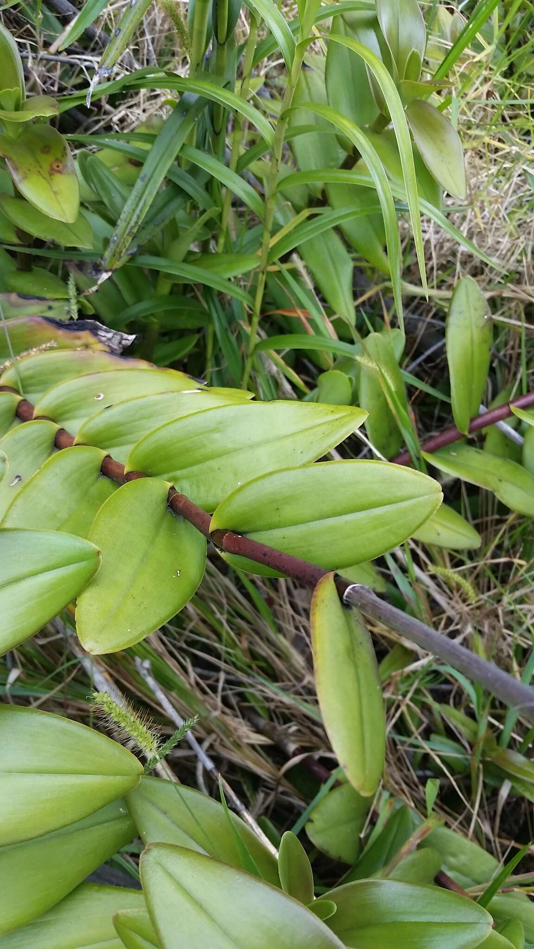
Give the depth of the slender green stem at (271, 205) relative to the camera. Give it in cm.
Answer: Somewhere near 49.6 cm.
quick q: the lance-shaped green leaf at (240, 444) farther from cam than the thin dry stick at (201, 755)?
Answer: no
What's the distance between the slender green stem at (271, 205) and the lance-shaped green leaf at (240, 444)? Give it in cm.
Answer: Approximately 18.1 cm.
